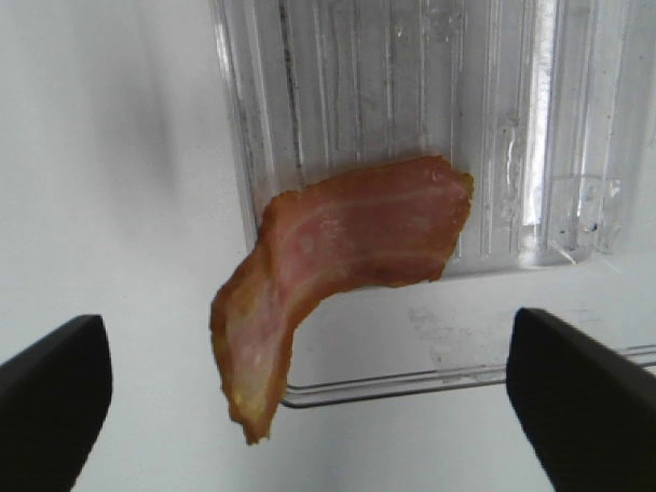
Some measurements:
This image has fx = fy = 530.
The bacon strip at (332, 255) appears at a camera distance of 19 cm.
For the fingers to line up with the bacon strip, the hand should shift 1 cm to the right.
